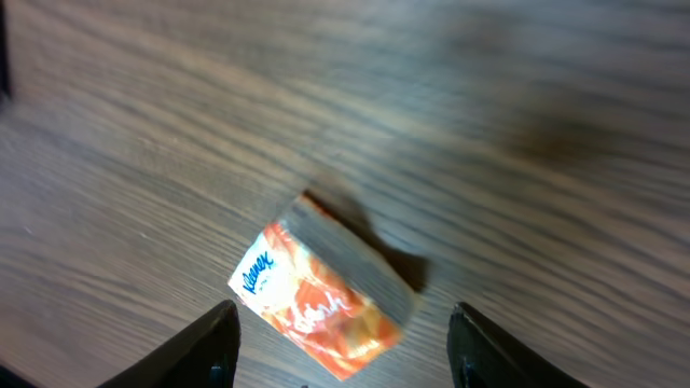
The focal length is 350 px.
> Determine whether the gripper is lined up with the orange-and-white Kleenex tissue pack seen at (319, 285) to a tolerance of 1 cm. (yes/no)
no
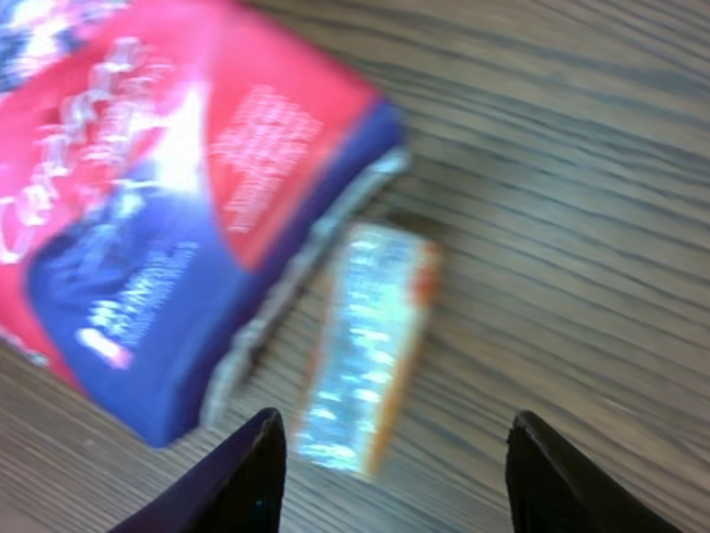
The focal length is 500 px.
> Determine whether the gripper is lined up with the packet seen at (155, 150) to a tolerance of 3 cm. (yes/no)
no
